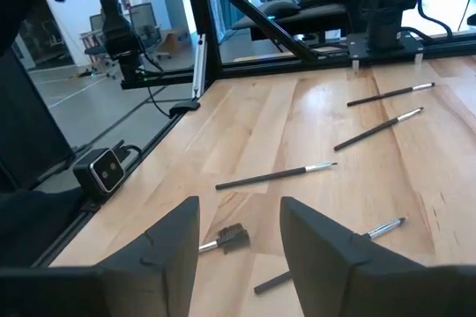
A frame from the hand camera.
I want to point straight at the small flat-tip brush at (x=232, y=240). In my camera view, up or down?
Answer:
down
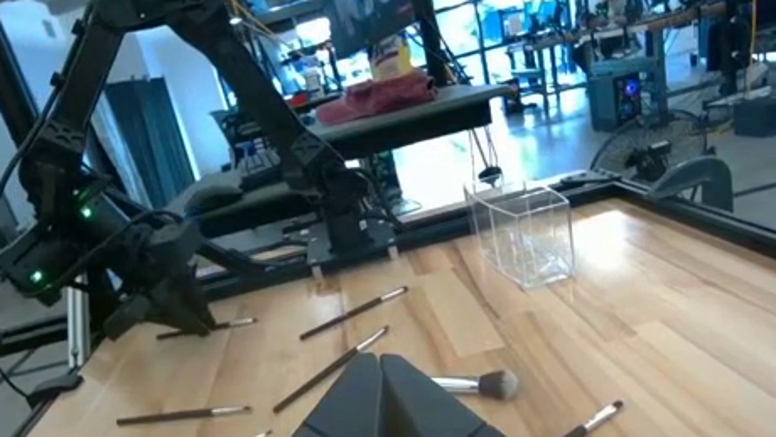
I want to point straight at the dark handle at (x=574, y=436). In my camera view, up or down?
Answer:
down
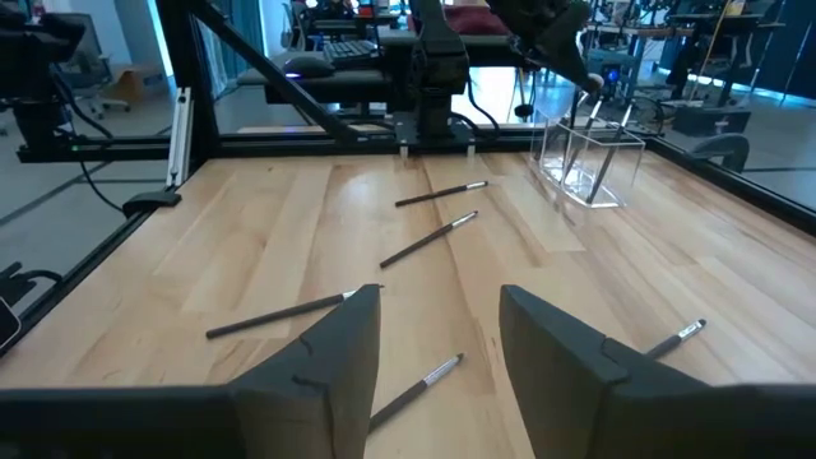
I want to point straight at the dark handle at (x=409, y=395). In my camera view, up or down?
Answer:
down
